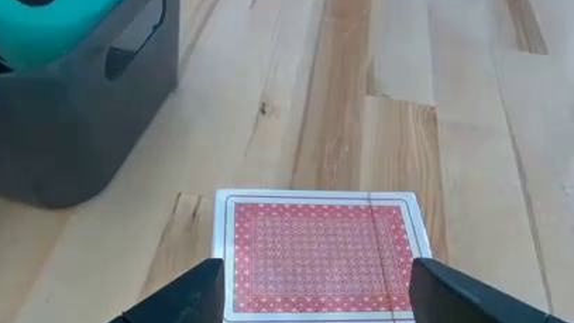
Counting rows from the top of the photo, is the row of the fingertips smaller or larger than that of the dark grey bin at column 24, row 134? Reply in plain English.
The row number is larger for the fingertips.

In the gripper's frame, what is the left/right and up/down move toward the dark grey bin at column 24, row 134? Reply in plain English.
The sideways and vertical offset from the gripper's axis to the dark grey bin at column 24, row 134 is 10.6 cm to the left and 2.1 cm up.

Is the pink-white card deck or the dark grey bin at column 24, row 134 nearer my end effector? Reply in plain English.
Of the dark grey bin and the pink-white card deck, the fingertips are closer to the pink-white card deck.

